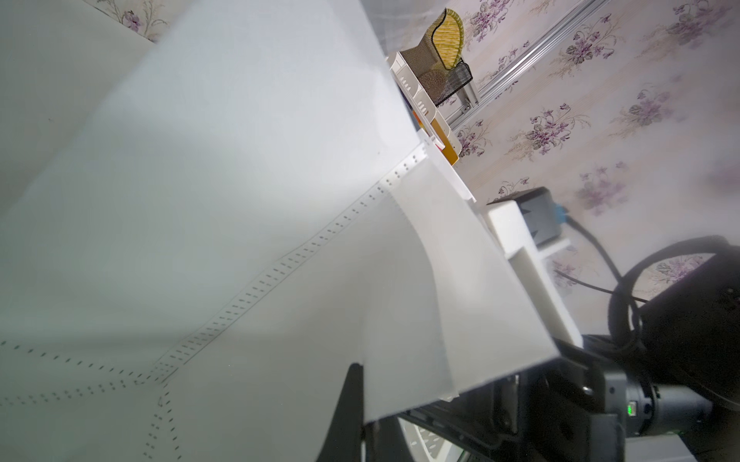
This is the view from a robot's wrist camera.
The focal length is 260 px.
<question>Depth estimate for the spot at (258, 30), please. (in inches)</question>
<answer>2.7 inches</answer>
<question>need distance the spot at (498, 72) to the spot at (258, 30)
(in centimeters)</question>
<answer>96.5 centimeters</answer>
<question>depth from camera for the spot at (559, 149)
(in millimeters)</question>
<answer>754 millimeters</answer>
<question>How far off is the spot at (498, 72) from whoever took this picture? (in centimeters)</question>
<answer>81.7 centimeters</answer>
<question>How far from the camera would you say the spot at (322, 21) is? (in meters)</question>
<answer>0.071 meters</answer>
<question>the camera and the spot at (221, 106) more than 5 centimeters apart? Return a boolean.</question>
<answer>True</answer>
